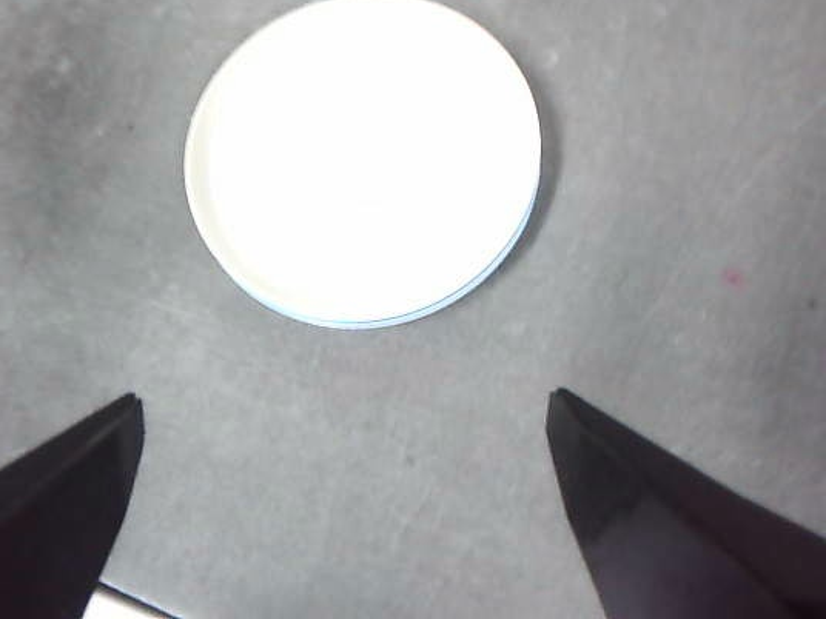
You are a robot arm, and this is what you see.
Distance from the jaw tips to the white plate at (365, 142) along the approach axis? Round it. 32cm
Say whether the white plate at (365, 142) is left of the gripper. nope
